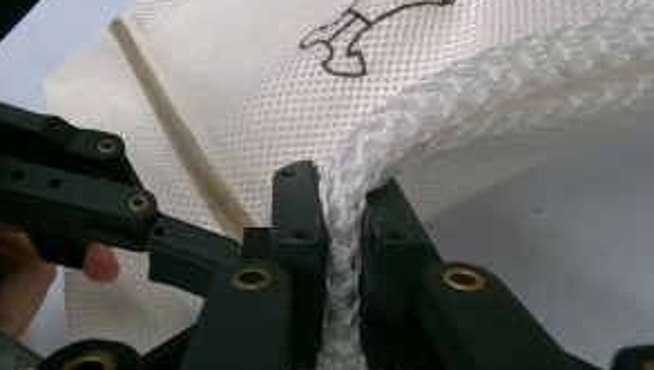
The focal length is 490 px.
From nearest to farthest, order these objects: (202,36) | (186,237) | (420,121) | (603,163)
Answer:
1. (420,121)
2. (186,237)
3. (603,163)
4. (202,36)

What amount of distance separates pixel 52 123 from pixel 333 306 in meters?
0.108

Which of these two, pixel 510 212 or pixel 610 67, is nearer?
pixel 610 67

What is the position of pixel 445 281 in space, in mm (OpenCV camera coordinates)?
(17, 14, 71)

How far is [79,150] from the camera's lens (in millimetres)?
145

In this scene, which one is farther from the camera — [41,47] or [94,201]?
[41,47]

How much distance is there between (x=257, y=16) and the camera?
281 mm

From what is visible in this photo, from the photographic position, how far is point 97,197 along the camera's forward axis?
13.7 cm

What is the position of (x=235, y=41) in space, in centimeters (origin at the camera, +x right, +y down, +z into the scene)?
(-5.4, -8.4, 27.9)

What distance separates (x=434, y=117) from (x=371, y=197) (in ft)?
0.063

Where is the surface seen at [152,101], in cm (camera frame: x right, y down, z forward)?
(-10.1, -4.9, 27.4)

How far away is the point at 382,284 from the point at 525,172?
0.412ft

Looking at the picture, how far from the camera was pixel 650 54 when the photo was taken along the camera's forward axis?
0.335 ft

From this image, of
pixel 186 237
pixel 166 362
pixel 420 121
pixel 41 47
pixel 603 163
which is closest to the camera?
pixel 166 362

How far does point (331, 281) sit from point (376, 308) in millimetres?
14

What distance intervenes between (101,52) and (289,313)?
32.8 centimetres

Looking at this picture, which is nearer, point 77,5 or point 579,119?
point 579,119

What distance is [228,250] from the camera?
0.126 metres

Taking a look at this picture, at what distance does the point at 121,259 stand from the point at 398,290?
0.498 feet

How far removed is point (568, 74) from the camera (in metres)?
0.100

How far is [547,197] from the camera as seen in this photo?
17.7 centimetres

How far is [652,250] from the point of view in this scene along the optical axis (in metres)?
0.158

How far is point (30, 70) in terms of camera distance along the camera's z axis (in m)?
0.383
